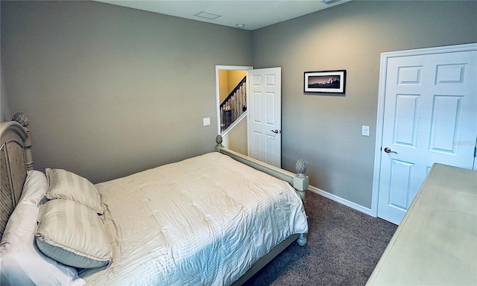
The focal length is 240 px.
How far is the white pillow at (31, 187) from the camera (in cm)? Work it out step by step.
Opposite edges: (39, 170), (29, 204)
Physical size ≈ 25.4 cm
Size in pixels = √((39 − 29)² + (204 − 170)²) = 35 px
Depth = focal length × physical size ÷ size in pixels = 240 × 25.4 ÷ 35 = 174.2 cm
